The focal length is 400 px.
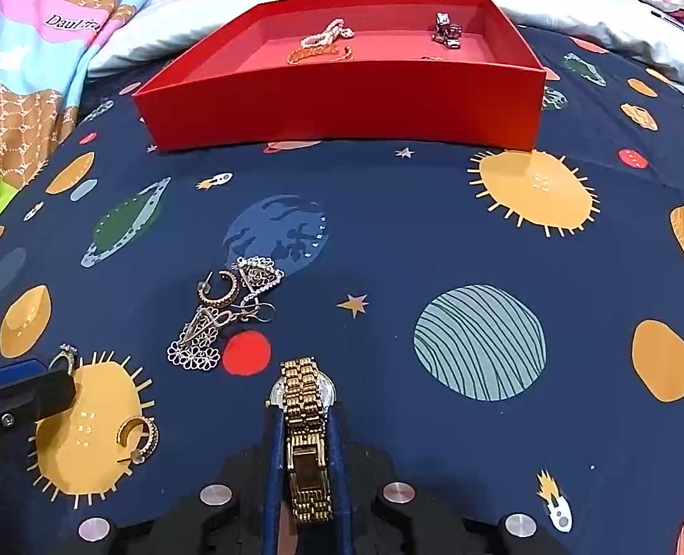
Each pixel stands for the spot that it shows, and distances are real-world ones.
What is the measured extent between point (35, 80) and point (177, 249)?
468 mm

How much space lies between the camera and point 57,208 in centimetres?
24.0

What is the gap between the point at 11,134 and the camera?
335 mm

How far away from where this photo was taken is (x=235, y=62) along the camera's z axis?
32.6cm

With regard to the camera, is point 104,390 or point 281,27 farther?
point 281,27

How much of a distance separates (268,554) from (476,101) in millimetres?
205

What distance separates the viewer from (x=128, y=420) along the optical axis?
0.13 meters

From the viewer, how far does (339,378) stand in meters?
0.13

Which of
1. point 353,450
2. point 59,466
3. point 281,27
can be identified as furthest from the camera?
point 281,27

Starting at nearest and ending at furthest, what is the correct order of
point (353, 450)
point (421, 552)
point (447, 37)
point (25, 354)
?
point (421, 552), point (353, 450), point (25, 354), point (447, 37)

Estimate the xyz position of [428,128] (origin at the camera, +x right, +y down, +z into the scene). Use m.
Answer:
(0.048, -0.081, 0.202)

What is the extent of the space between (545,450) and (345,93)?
0.611ft

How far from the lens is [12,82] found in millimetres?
362

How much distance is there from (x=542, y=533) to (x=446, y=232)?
0.13 m

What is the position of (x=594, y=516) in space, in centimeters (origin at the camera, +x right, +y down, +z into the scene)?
(8.3, 7.1, 9.0)

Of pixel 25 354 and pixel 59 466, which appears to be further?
pixel 25 354

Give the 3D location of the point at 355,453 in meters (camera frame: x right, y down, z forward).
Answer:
(0.004, 0.043, 0.091)

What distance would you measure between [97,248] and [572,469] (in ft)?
0.82

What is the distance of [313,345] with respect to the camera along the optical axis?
14.2cm

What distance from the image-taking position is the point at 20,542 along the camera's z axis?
0.310ft

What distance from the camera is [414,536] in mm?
61

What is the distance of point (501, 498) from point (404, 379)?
0.169 ft

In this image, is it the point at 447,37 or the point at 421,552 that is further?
the point at 447,37
